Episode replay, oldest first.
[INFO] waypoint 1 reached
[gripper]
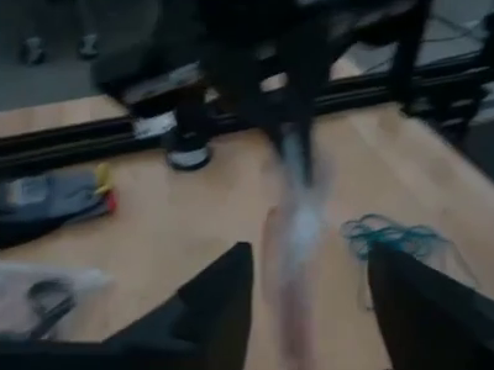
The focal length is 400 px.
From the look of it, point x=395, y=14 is 0.220m from the camera.
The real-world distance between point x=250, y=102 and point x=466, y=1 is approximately 3.635m.
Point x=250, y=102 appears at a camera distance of 0.204m.
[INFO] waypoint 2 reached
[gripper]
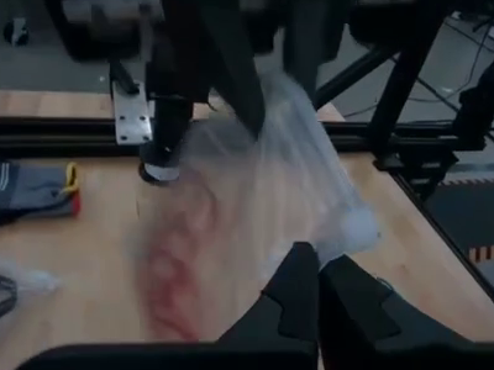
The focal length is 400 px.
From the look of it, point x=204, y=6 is 0.154m from the camera.
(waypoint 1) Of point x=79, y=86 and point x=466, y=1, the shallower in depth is point x=79, y=86.
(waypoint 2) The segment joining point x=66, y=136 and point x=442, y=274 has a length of 0.553m.
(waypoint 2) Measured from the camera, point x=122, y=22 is 0.187m away.
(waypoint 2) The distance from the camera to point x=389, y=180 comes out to 0.664m.
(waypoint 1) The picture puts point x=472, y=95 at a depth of 0.723m.
